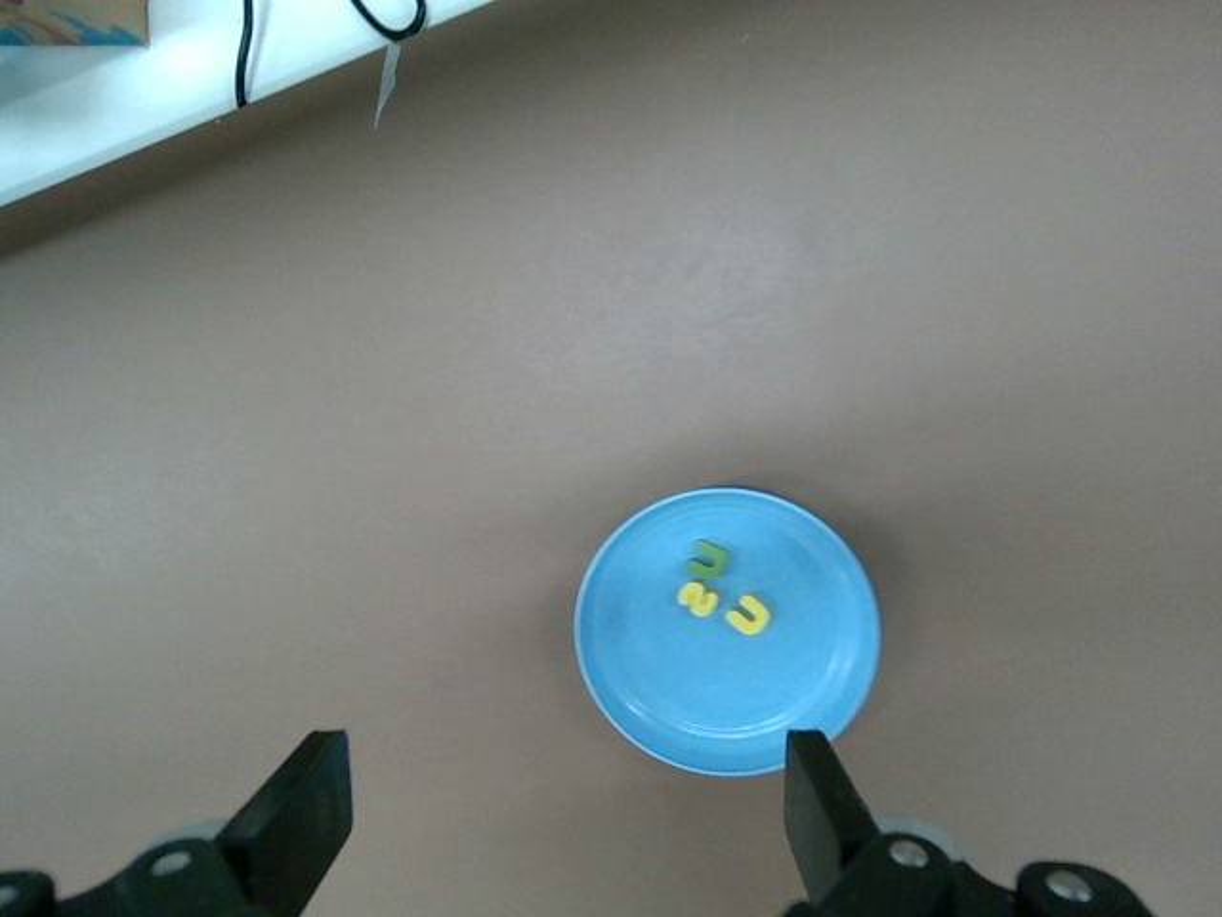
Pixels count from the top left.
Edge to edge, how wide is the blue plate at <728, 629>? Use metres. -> My estimate is 0.197 m.
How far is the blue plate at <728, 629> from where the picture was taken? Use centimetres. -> 50.2 cm or so.
